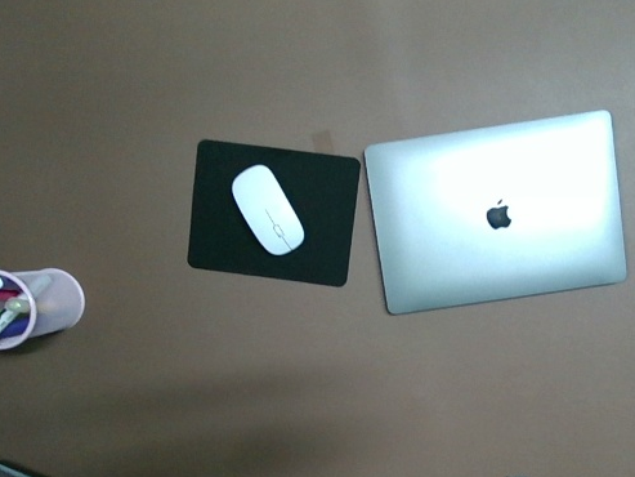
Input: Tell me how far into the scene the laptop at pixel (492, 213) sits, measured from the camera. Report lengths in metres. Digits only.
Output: 0.616
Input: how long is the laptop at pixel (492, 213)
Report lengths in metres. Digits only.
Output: 0.302
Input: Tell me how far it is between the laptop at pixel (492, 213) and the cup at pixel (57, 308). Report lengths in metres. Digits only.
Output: 0.547
